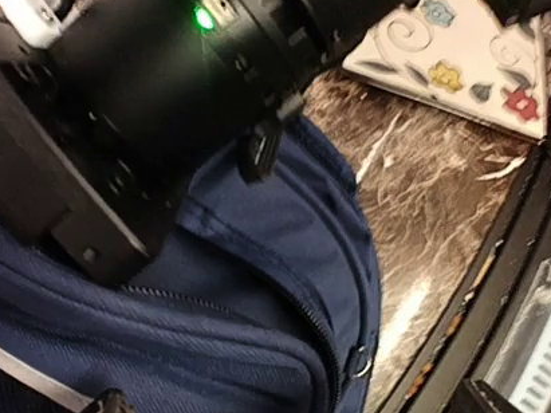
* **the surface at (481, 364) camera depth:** 30.9 centimeters
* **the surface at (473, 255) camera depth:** 33.8 centimeters
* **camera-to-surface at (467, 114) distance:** 36.9 centimeters
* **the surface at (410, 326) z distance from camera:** 31.4 centimeters
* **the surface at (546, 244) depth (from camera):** 34.9 centimeters
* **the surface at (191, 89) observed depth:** 10.1 centimeters
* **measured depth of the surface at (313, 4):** 9.7 centimeters
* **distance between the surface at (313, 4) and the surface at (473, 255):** 29.5 centimeters
